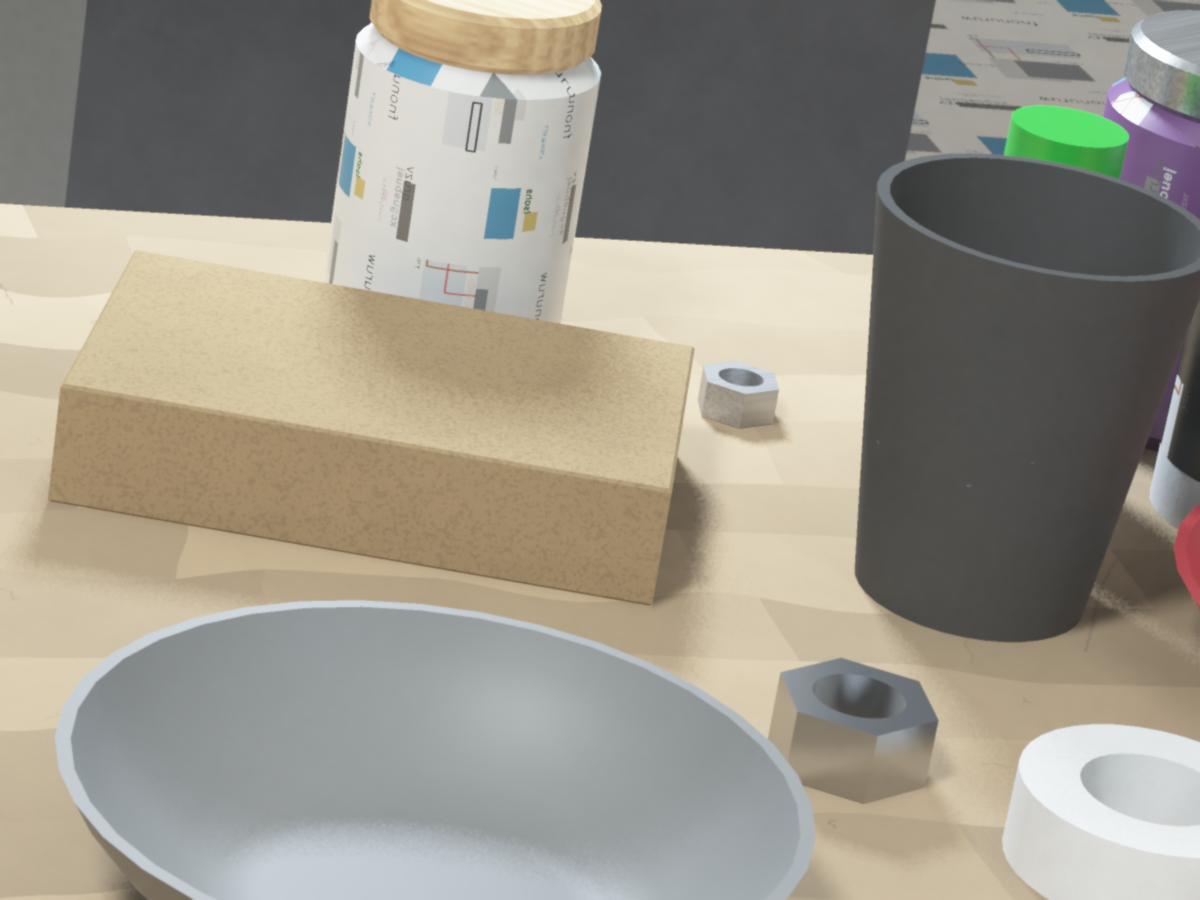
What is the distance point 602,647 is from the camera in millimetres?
866

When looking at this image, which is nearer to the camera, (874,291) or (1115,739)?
(1115,739)

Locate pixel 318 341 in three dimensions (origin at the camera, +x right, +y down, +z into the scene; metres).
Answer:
(-0.069, -0.027, 1.005)

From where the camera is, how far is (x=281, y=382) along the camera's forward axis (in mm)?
978

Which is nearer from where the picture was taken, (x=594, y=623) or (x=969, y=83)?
(x=594, y=623)

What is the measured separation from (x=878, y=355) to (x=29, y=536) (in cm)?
20.3

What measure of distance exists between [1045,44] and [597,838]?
2969mm

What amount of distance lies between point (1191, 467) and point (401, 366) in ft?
0.684

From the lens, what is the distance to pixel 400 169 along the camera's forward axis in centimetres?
104.2

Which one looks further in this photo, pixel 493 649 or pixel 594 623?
pixel 594 623

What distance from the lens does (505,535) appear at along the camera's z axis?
3.157 ft

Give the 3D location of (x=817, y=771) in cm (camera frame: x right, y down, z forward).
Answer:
(4.7, 7.0, 89.2)

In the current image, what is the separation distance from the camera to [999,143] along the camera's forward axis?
3.461 metres

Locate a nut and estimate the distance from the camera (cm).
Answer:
(854, 729), 88.6 cm

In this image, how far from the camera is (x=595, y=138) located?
2.098 meters

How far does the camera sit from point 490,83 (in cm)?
103.1

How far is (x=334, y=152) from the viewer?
2.068m

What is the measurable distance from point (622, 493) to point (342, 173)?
0.152 metres
